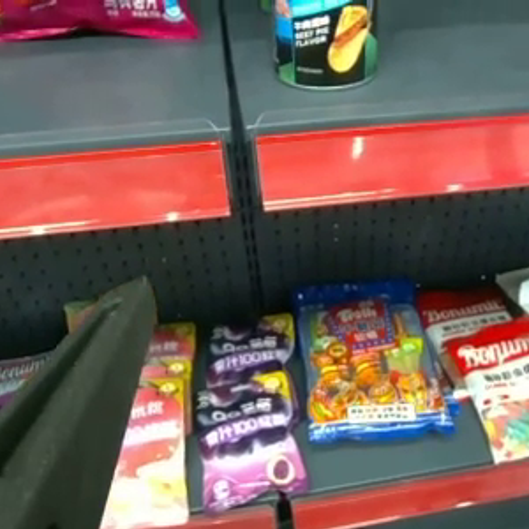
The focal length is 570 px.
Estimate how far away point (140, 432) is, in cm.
61.6
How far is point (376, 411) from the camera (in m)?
0.638
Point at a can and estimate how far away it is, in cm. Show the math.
Position in the image: (325, 27)
Edges: (275, 44), (376, 44)
Span in pixels = 376 - 275 = 101 px
Real span ≈ 6.0 cm
Depth = focal length * real span / span in pixels = 570 * 6.0 / 101 = 33.9 cm
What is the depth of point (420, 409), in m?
0.643
